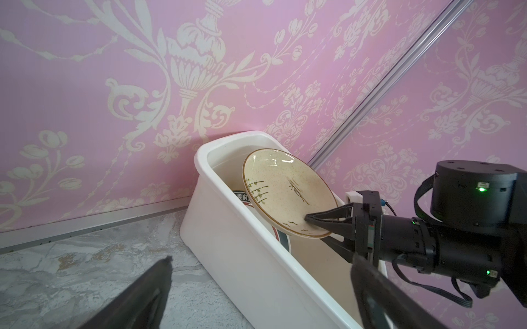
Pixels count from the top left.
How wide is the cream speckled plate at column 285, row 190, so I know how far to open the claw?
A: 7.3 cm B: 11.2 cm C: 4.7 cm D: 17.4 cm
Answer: D
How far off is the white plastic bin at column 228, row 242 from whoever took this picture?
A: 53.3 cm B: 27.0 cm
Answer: B
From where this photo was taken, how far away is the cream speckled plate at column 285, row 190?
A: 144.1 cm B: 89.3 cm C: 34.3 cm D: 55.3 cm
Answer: C
